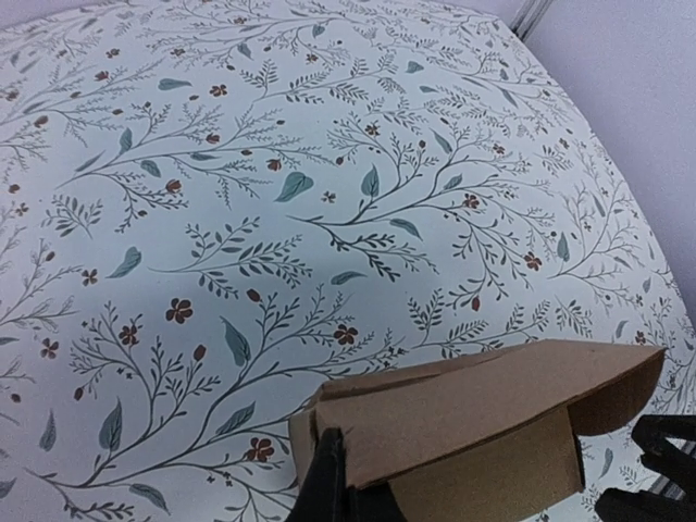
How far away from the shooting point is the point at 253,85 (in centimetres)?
30.9

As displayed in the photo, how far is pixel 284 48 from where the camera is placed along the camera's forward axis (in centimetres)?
34.4

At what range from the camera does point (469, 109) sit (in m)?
0.366

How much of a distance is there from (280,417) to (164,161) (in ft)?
0.658

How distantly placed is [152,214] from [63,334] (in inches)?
4.02

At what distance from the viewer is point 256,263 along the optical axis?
9.30 inches

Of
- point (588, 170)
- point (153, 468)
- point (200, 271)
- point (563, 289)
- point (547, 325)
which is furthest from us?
point (588, 170)

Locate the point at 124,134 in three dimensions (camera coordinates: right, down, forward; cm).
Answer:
(-18.0, -9.9, 25.6)

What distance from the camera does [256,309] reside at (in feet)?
0.732

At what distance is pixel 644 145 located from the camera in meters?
0.407

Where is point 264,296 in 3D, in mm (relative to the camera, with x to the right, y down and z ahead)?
(-50, 26, 228)

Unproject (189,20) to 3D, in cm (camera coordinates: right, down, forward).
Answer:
(-17.7, -27.0, 34.0)

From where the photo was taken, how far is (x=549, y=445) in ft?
0.383

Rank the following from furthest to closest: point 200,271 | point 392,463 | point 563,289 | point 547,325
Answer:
point 563,289 → point 547,325 → point 200,271 → point 392,463

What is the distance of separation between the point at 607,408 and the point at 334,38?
417 mm

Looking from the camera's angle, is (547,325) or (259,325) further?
(547,325)

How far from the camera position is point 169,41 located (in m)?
0.317

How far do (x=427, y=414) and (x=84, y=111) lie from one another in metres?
0.348

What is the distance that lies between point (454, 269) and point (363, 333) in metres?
0.089

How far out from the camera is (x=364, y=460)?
0.071 meters

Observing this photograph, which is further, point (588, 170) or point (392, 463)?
point (588, 170)

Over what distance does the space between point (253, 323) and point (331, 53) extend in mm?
294

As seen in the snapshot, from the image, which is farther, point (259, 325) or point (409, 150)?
point (409, 150)
